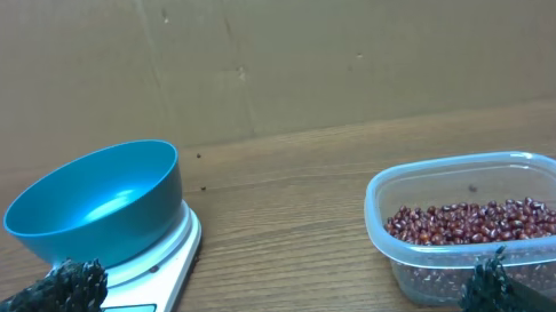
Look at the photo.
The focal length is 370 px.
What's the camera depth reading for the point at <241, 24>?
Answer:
566 mm.
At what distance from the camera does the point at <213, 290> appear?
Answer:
351 mm.
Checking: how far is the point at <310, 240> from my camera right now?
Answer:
382 mm.
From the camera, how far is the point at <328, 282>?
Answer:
328 mm.
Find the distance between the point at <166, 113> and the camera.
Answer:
652 mm.
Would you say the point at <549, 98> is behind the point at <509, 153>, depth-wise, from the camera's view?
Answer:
Yep.
